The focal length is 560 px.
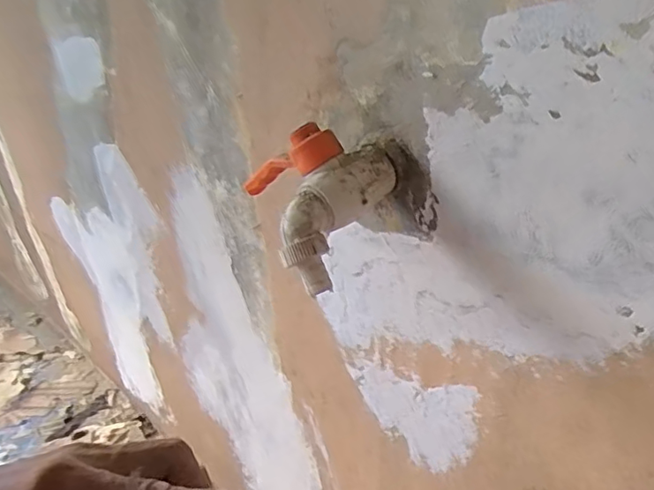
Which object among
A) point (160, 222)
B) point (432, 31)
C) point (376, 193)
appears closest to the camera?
point (432, 31)

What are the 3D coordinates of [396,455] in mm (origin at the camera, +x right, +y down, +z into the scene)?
(57, 170, 454)

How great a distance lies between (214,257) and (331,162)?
296 mm

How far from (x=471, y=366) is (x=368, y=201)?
12.9 centimetres

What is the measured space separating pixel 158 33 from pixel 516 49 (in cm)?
35.4

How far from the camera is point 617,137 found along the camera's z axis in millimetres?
230

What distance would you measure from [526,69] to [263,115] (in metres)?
0.224

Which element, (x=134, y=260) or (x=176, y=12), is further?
(x=134, y=260)

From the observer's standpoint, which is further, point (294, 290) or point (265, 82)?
point (294, 290)

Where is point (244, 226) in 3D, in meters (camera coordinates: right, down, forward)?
(-0.072, -0.016, 0.494)

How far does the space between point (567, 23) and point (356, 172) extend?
4.79 inches

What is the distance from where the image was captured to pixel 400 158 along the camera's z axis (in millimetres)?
315

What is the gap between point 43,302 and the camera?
1.481 meters

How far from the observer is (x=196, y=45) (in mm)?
449

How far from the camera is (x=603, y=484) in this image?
12.02 inches

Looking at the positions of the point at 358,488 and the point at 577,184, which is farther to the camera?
the point at 358,488

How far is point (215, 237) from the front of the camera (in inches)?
21.48

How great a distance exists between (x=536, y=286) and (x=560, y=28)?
0.417ft

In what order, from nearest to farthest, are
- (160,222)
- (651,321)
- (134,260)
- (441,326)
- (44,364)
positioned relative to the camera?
(651,321)
(441,326)
(160,222)
(134,260)
(44,364)

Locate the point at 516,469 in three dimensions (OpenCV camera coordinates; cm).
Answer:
(12.2, 14.4, 35.6)

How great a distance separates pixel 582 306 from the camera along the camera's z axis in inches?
10.75

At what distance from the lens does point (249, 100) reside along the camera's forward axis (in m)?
0.431

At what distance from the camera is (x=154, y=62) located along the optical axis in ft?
1.679
